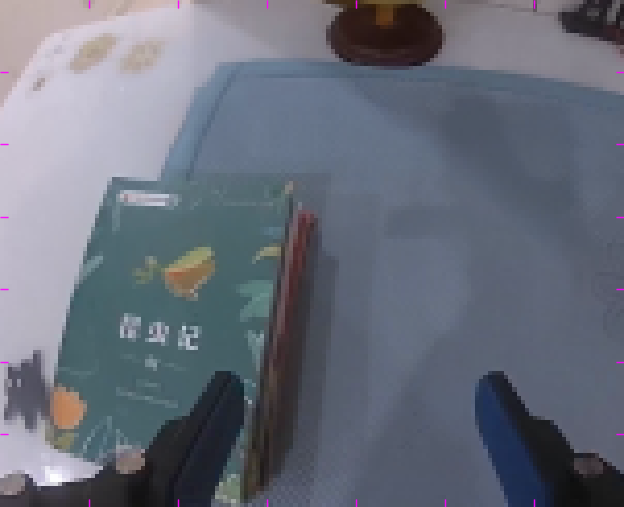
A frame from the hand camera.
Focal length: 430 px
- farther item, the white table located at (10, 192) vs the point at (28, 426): The white table located at (10, 192).
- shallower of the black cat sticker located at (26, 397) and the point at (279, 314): The point at (279, 314).
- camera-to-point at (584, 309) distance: 29 cm.
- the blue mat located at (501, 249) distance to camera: 32 cm.
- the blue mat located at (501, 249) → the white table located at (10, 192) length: 56 cm.
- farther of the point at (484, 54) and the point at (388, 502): The point at (484, 54).
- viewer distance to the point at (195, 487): 8 cm.
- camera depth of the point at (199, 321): 27 cm.
